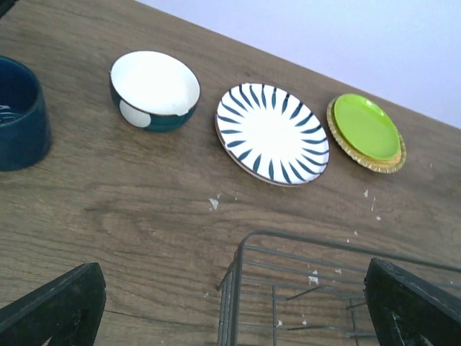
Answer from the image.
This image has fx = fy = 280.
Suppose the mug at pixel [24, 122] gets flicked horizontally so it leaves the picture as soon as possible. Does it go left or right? left
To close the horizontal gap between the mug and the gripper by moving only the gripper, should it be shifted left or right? left
